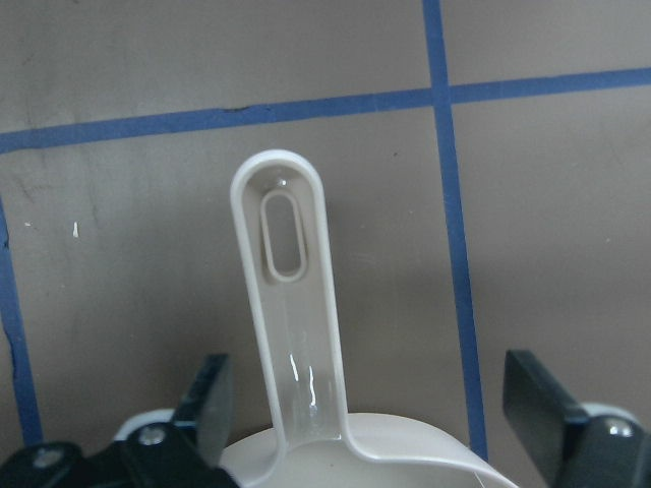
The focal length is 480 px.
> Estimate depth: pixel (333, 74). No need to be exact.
Close to 10 in.
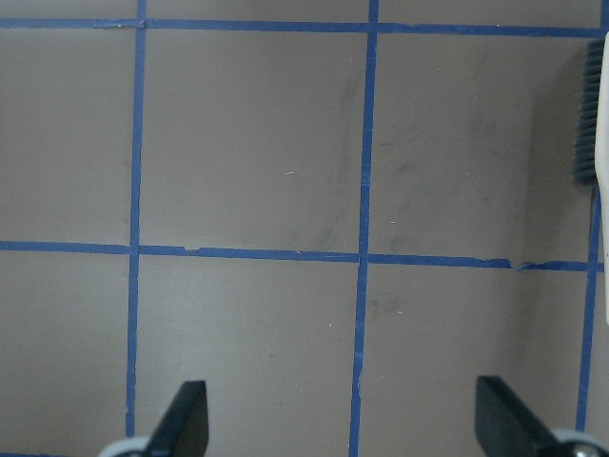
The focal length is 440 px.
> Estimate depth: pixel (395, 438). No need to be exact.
Close to 19 in.
